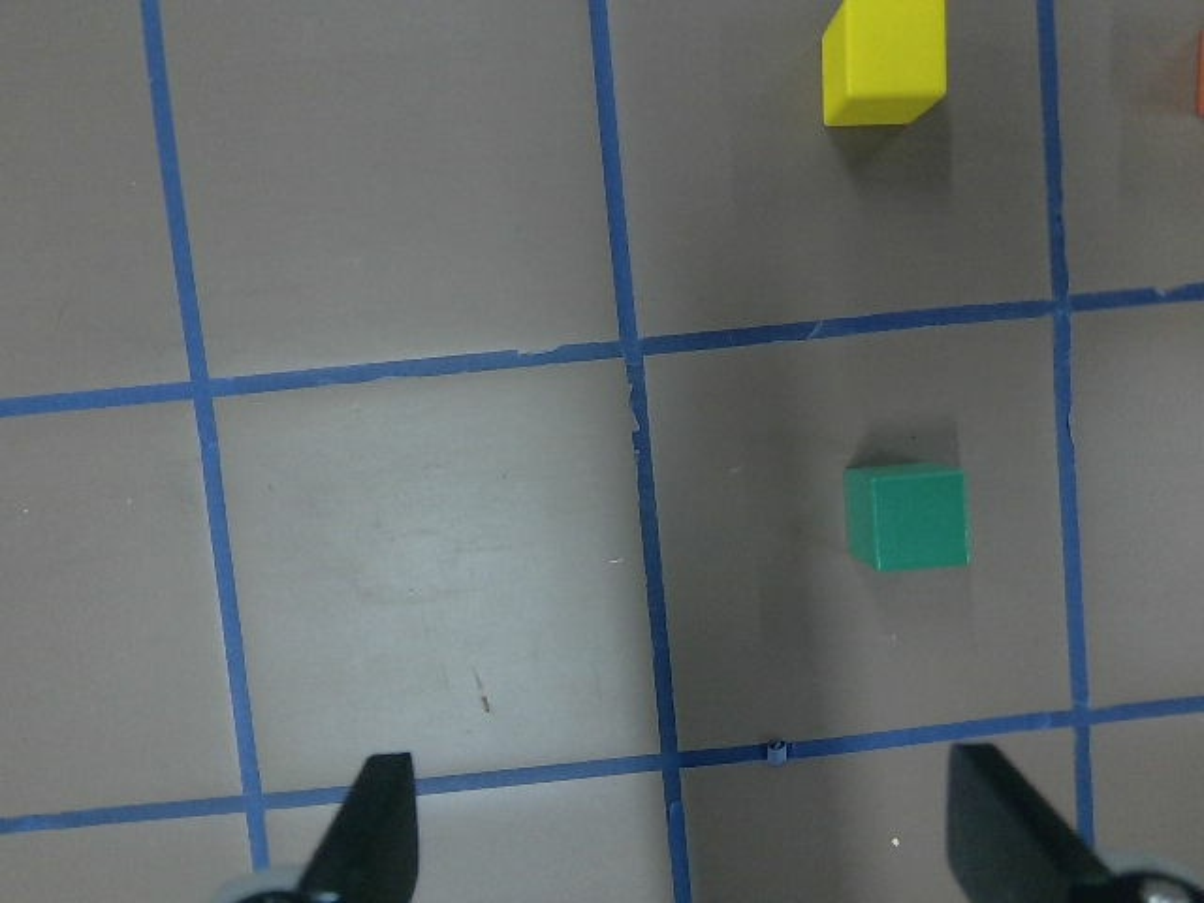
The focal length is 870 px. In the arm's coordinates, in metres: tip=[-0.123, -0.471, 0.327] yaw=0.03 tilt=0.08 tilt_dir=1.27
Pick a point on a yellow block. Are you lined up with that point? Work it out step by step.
Yellow block: pixel (885, 46)
Going straight down, the gripper lands at: (618, 537)
Gap right in the image ~ 0.132 m
Gap up in the image ~ 0.245 m
Image right, in the arm's axes = (cos(yaw), sin(yaw)) = (cos(0.03), sin(0.03)) = (1.000, 0.030)
Image up, in the arm's axes = (-sin(yaw), cos(yaw)) = (-0.030, 1.000)
Move = gap right * image right + gap up * image up = 0.132 * (1.000, 0.030) + 0.245 * (-0.030, 1.000) = (0.125, 0.249) m
Goal = tip + move = (-0.123, -0.471) + (0.125, 0.249) = (0.002, -0.222) m
Length of the move = sqrt(0.125**2 + 0.249**2) = 0.279 m
Lined up (within 0.02 m)? 0.279 >= 0.02, so no
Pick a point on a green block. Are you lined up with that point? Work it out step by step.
Green block: pixel (905, 508)
Going straight down, the gripper lands at: (618, 537)
Gap right in the image ~ 0.145 m
Gap up in the image ~ 0.018 m
Image right, in the arm's axes = (cos(yaw), sin(yaw)) = (cos(0.03), sin(0.03)) = (1.000, 0.030)
Image up, in the arm's axes = (-sin(yaw), cos(yaw)) = (-0.030, 1.000)
Move = gap right * image right + gap up * image up = 0.145 * (1.000, 0.030) + 0.018 * (-0.030, 1.000) = (0.144, 0.022) m
Goal = tip + move = (-0.123, -0.471) + (0.144, 0.022) = (0.021, -0.449) m
Length of the move = sqrt(0.144**2 + 0.022**2) = 0.146 m
Lined up (within 0.02 m)? 0.146 >= 0.02, so no
